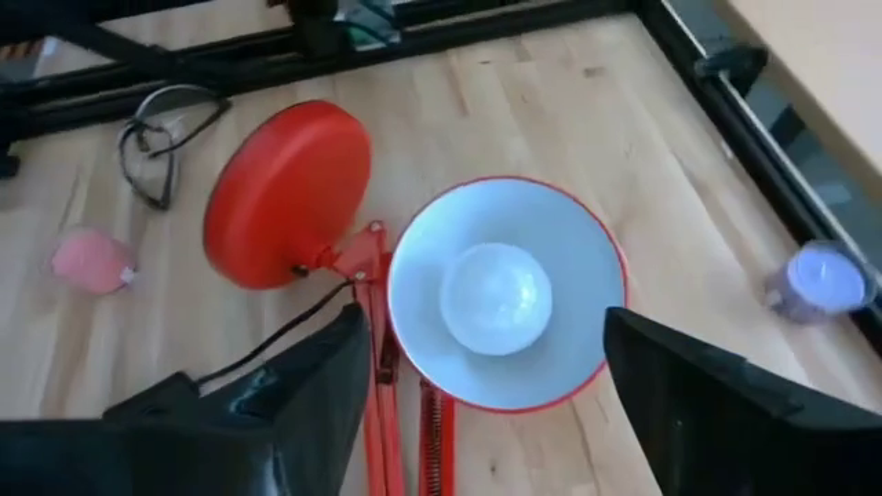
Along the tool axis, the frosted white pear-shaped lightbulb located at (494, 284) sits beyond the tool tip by ten centimetres.
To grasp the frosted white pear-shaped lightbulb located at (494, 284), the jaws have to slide right.
